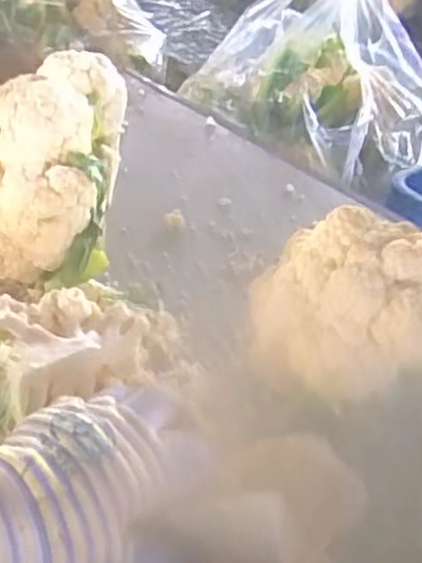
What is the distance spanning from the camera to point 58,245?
1.811 feet

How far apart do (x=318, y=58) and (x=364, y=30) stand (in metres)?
0.092

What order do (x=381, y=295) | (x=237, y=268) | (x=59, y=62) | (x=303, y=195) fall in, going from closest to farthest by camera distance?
(x=381, y=295)
(x=59, y=62)
(x=237, y=268)
(x=303, y=195)

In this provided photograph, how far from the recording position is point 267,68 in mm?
1064

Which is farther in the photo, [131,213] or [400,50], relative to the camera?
[400,50]

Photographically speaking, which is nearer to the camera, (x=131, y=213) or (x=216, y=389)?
(x=216, y=389)

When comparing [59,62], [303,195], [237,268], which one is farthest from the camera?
[303,195]

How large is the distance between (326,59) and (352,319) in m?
0.832

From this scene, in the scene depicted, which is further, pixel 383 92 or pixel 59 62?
pixel 383 92

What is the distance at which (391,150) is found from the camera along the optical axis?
105.4 cm

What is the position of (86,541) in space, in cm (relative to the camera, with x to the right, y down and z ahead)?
(-5.4, 11.4, 30.9)

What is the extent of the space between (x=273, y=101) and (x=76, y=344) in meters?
0.704

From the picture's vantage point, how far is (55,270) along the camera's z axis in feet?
1.978

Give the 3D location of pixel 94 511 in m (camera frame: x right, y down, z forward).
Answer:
(-0.051, 0.101, 0.310)

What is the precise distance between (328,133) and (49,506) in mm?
767

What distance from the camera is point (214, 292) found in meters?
0.640

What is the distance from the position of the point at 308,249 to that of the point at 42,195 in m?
0.201

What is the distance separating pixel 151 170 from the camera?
817 mm

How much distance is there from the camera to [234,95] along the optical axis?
3.647 feet

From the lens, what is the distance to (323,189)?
80.8cm

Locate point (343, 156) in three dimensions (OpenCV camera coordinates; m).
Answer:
(0.176, -0.167, 0.987)

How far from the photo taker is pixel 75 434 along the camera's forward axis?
1.063ft

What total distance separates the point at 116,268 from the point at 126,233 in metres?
0.062
